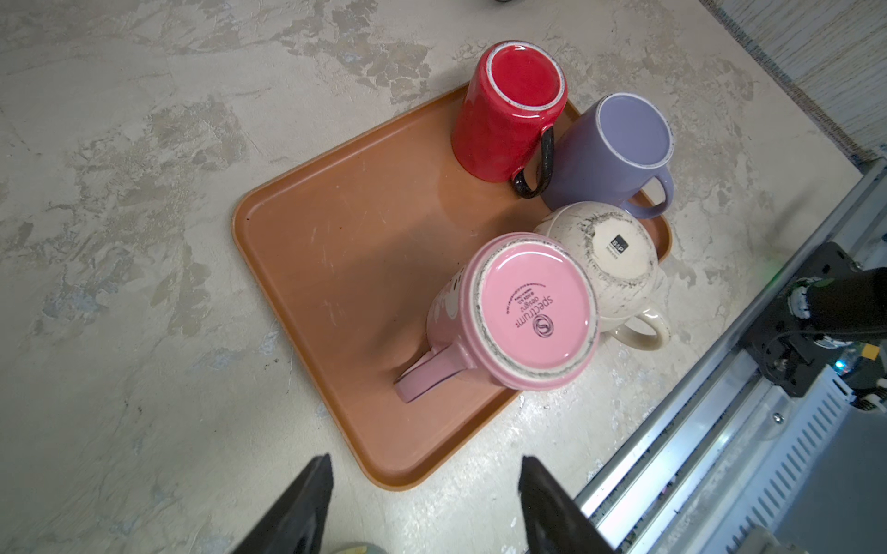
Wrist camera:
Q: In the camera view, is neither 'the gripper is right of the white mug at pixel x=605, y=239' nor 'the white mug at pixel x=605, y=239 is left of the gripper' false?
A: No.
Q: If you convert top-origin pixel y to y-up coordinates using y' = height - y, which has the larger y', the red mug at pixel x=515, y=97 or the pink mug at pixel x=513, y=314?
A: The red mug.
